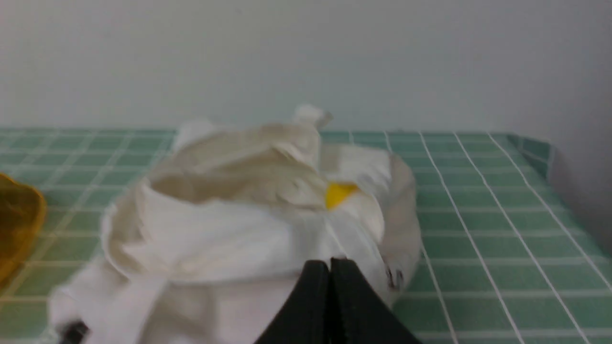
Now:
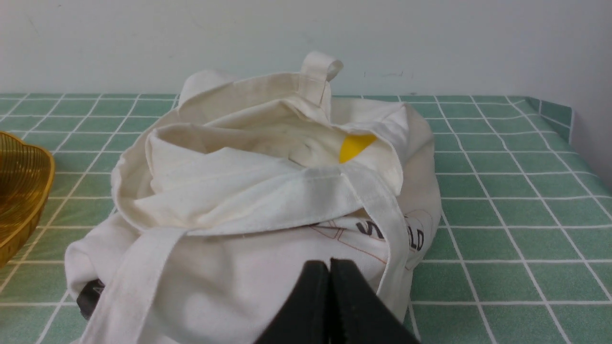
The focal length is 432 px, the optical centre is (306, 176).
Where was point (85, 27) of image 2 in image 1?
[79, 66]
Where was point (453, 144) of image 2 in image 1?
[435, 180]
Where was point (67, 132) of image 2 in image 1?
[58, 167]
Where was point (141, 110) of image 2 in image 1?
[133, 145]
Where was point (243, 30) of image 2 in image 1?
[233, 70]
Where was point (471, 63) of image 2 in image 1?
[454, 103]
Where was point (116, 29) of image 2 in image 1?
[109, 68]
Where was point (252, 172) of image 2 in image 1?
[240, 226]
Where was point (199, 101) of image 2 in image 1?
[190, 148]
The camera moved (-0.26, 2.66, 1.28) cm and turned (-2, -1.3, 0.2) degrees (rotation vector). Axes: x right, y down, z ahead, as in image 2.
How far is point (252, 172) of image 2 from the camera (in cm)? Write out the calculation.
In image 1: (240, 226)
Lens distortion: small
Without the rotation = (240, 226) rotated by (2, 1.3, -0.2) degrees = (250, 211)
Parallax in y = 211 - 172 = 39 px
Pixels from centre = 211 - 176 = 35 px
Depth = (focal length * move down - pixels from centre * move ahead) / parallax = (432 * 2.66 - 35 * 1.28) / 39 = (1149.12 - 44.8) / 39 = 1104.32 / 39 = 28.3 cm
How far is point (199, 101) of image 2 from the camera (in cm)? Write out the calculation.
In image 1: (190, 148)
Lens distortion: small
Without the rotation = (190, 148) rotated by (2, 1.3, -0.2) degrees = (200, 133)
Parallax in y = 133 - 101 = 32 px
Pixels from centre = 133 - 176 = -43 px
Depth = (focal length * move down - pixels from centre * move ahead) / parallax = (432 * 2.66 - (-43) * 1.28) / 32 = (1149.12 - (-55.04)) / 32 = 1204.16 / 32 = 37.6 cm
